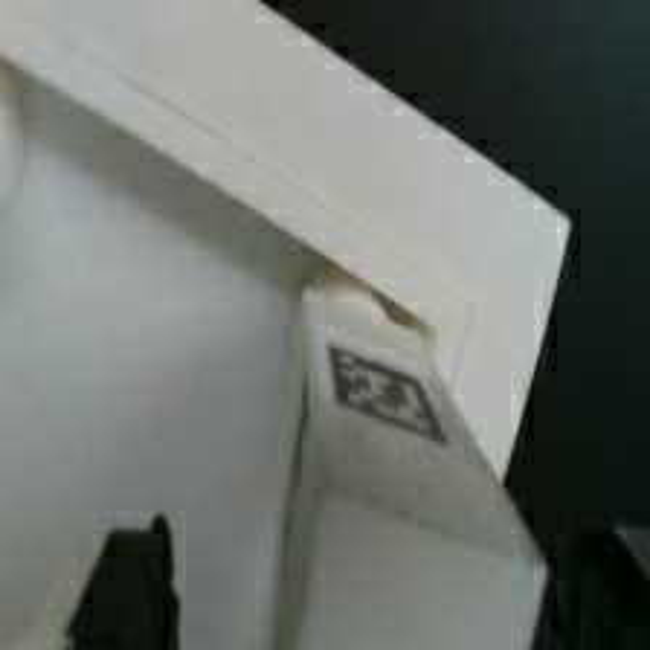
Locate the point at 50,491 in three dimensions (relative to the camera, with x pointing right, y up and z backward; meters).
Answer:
(-0.092, -0.032, -0.151)

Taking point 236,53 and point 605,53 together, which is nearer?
point 236,53

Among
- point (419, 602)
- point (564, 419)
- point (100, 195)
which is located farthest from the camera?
point (564, 419)

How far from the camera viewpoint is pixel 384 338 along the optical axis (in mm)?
113

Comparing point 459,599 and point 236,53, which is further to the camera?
point 236,53

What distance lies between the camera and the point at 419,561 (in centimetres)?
6.1

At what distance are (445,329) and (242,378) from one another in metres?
0.066

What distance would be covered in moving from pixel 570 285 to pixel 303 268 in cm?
9.0

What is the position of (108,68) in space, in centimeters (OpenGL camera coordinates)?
(-5.3, 3.4, -11.1)

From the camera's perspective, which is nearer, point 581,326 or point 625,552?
point 625,552

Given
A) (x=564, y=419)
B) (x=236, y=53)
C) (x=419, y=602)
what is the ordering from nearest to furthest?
(x=419, y=602) < (x=236, y=53) < (x=564, y=419)

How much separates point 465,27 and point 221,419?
104mm

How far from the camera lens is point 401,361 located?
0.105 meters

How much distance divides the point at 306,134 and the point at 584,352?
108mm

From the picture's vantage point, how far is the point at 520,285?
4.91 inches

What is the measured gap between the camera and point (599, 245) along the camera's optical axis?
0.505 feet

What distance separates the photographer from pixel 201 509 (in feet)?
0.511

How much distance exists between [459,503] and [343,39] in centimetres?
9.7

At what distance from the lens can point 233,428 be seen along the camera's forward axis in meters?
0.153

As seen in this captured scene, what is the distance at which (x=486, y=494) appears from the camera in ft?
0.235

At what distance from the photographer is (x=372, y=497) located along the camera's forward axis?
0.201 ft

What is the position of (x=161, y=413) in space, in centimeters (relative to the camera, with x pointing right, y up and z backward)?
(-5.5, -1.7, -15.0)

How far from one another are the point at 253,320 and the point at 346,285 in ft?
0.119
